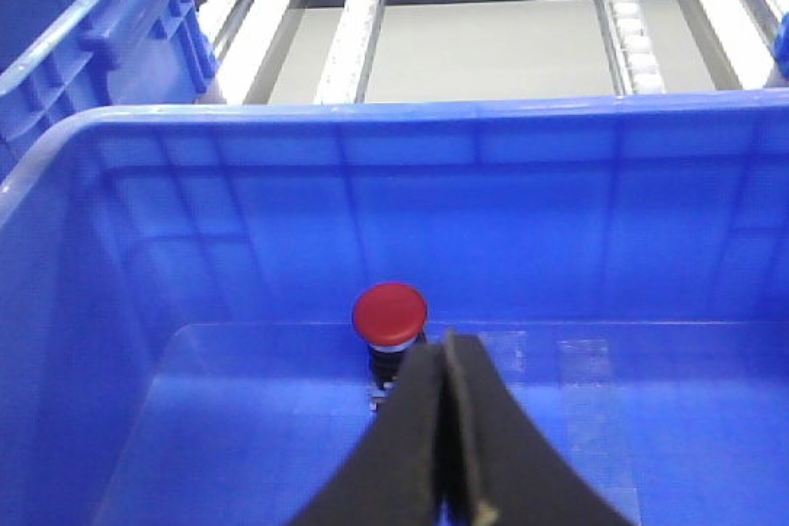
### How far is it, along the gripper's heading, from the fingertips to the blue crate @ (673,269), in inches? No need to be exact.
In the pointing direction, the distance still to close between the jaws and the blue crate @ (673,269) is 11 inches.

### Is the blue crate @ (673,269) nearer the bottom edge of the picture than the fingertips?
No.

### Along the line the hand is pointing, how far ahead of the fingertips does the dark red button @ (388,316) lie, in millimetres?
The forward distance from the fingertips along the approach axis to the dark red button @ (388,316) is 225 millimetres.

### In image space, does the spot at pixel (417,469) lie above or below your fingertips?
In the frame, the spot at pixel (417,469) is below the fingertips.

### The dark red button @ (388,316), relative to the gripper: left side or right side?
The dark red button @ (388,316) lies to the gripper's left.

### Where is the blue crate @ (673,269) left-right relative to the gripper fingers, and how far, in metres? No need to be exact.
The lateral move that lines the hand up with the blue crate @ (673,269) is 0.13 metres to the right.

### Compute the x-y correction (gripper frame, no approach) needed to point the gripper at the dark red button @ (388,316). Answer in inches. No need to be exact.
In the tool frame, pointing the fingers straight at the dark red button @ (388,316) calls for a shift of 1 inch to the left and 5 inches down.

